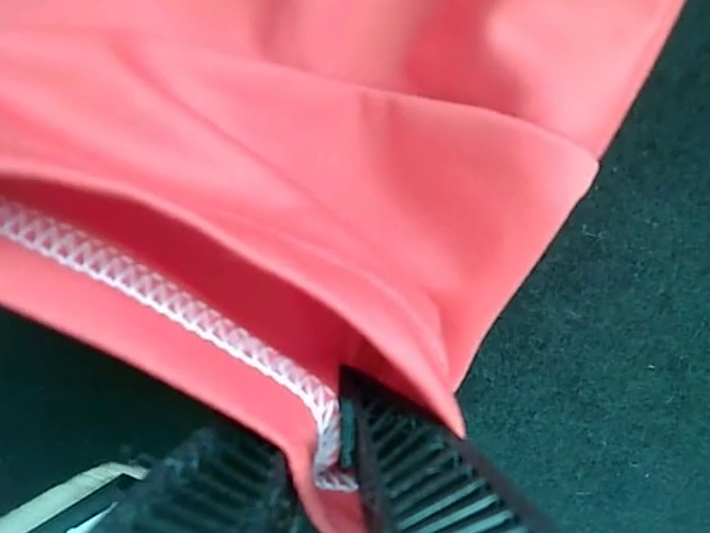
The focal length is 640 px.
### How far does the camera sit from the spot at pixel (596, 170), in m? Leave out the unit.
0.145

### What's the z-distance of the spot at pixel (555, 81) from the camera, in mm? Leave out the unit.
140

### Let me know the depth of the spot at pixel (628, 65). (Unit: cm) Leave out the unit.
14.4

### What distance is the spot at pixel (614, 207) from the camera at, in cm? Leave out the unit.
16.2

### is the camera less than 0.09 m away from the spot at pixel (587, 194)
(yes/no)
No.

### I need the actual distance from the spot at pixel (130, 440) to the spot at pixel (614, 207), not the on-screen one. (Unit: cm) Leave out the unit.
14.3

